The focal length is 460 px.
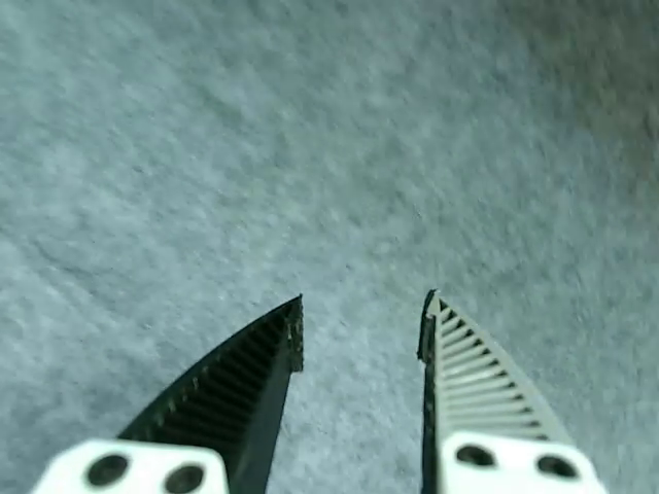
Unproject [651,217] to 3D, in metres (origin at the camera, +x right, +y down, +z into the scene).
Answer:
(0.147, -0.014, 0.213)

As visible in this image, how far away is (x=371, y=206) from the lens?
0.588 feet

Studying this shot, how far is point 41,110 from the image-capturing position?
0.493ft

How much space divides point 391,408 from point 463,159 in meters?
0.104

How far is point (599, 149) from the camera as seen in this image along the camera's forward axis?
0.669ft

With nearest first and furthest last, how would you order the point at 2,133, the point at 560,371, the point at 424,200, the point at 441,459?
the point at 441,459 → the point at 2,133 → the point at 424,200 → the point at 560,371

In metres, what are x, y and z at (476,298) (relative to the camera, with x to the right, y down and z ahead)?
(0.061, 0.021, 0.193)

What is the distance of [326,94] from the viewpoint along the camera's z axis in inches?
6.80

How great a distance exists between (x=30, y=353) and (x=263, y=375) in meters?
0.098

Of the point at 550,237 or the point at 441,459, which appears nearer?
the point at 441,459

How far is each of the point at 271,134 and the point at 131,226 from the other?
0.058 metres

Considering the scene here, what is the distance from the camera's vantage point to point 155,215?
0.160 m

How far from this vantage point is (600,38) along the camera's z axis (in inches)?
7.88

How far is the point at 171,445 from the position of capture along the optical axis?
0.254ft

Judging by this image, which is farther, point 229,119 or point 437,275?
point 437,275

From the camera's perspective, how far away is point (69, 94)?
152mm

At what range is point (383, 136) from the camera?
0.588 ft

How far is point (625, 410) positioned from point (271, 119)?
0.205 meters

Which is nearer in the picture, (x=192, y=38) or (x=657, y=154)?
(x=192, y=38)

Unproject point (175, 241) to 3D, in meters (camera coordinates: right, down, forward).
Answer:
(-0.053, -0.003, 0.162)

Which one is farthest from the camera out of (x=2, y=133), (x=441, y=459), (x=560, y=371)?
(x=560, y=371)

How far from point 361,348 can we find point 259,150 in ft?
0.277

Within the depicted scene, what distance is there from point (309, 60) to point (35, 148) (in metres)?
0.097
